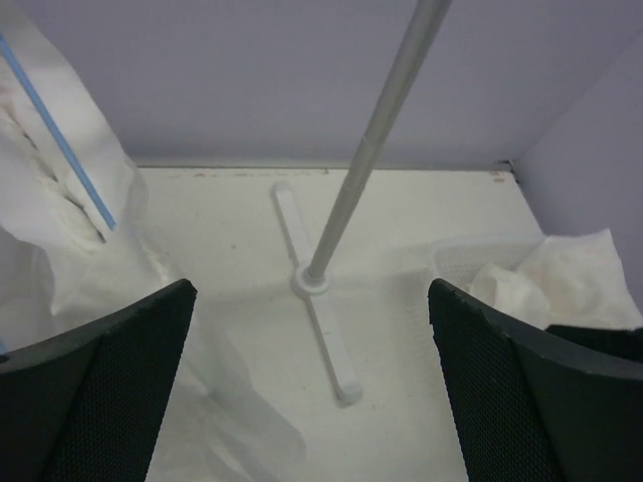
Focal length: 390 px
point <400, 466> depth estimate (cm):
51.8
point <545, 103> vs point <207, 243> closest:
point <207, 243>
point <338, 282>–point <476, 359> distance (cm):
53.0
